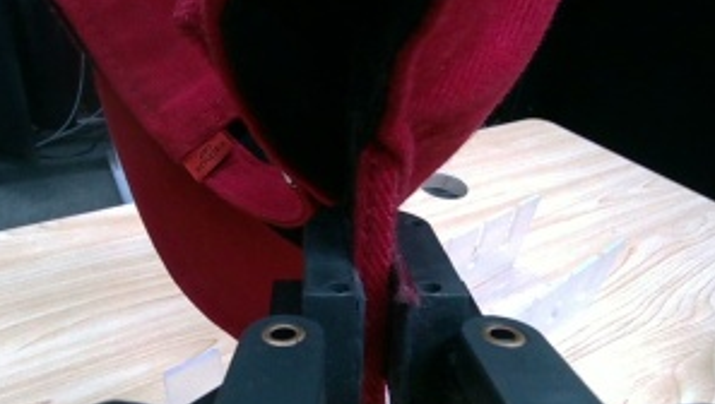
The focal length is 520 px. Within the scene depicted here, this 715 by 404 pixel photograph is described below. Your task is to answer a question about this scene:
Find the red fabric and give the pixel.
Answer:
[376,248]

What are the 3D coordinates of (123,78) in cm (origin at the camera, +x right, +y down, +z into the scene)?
(-6.6, -3.5, 14.4)

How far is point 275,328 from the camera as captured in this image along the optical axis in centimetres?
7.3

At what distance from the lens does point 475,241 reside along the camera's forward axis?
49.8cm

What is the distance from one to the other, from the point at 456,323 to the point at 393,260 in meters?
0.016

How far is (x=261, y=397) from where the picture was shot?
0.059m

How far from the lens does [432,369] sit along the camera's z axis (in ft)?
0.274

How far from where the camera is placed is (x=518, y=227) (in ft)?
1.852

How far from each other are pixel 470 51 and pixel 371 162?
2.3 cm

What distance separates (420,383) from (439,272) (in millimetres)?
18

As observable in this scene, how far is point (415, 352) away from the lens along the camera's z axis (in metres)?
0.083

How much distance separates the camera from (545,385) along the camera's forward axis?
6.5 cm

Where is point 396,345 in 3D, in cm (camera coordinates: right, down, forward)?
(0.6, 2.4, 8.7)

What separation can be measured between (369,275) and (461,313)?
0.64 inches

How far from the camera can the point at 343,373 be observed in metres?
0.080
